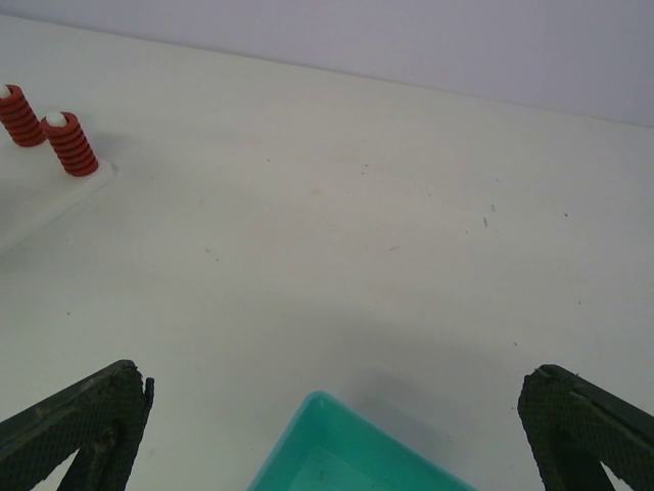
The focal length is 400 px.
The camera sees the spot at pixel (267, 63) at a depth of 57 centimetres.
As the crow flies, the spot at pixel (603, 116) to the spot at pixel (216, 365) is 52 centimetres.
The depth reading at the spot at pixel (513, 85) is 49 centimetres.
